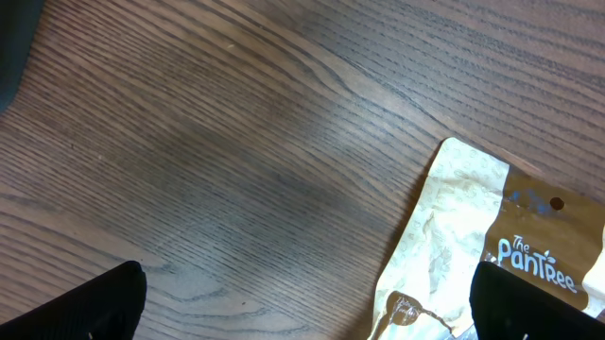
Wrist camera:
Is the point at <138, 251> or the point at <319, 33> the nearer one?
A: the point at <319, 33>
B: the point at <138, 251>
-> A
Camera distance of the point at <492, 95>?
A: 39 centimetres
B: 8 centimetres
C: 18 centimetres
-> C
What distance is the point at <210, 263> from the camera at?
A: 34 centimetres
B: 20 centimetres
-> B
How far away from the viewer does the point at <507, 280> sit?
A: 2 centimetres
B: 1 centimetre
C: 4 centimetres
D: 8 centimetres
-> D
